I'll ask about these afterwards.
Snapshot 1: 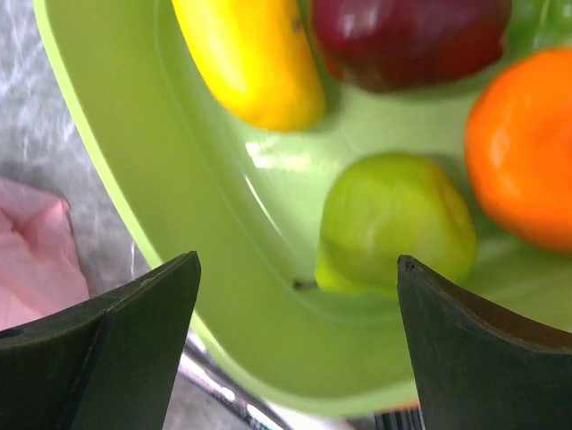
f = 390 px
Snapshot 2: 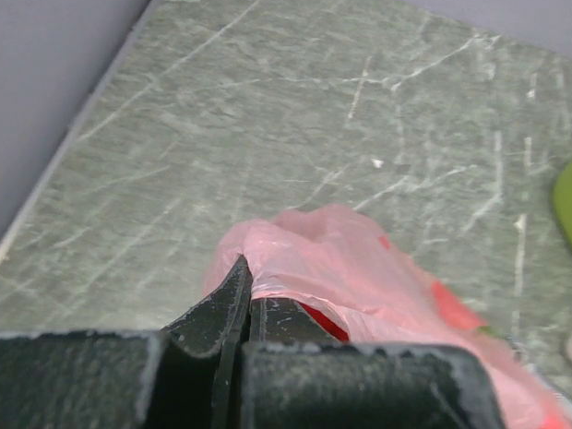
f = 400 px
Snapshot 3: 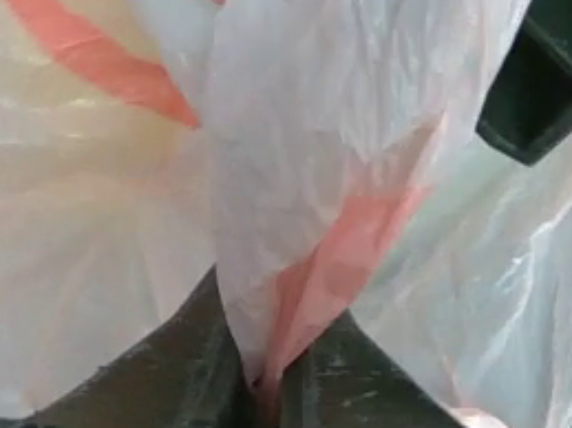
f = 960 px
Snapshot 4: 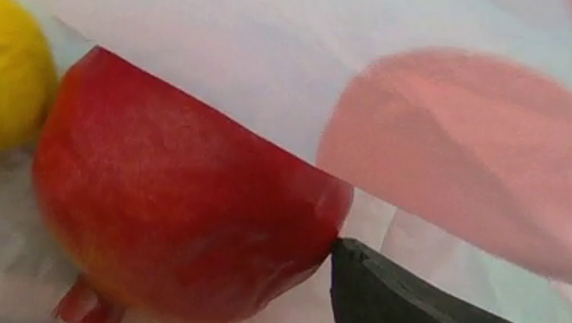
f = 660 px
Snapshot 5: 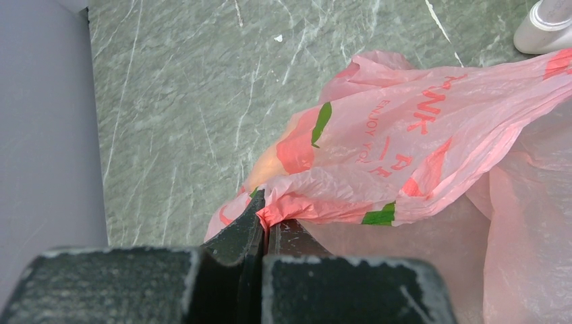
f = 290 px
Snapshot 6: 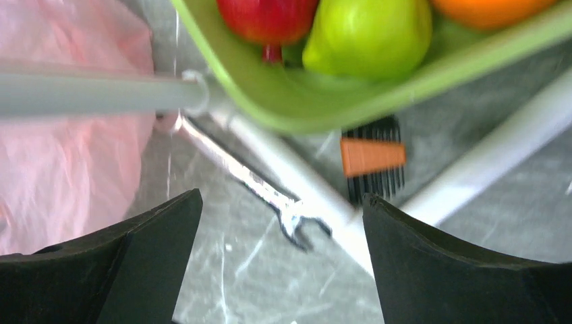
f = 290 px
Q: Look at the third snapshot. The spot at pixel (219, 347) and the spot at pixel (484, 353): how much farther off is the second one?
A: Roughly 10.2 cm.
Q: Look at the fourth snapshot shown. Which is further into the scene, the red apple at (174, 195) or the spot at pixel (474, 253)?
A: The spot at pixel (474, 253) is further.
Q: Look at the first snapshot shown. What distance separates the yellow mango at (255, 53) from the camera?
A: Roughly 18.3 cm from the viewpoint.
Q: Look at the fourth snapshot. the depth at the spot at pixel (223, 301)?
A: Around 13.9 cm.
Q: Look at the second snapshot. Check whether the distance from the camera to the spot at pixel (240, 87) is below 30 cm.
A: No.
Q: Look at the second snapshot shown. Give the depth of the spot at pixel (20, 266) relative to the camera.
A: 36.8 cm.
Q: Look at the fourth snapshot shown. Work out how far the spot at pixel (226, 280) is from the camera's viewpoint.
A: Depth: 13.6 cm.
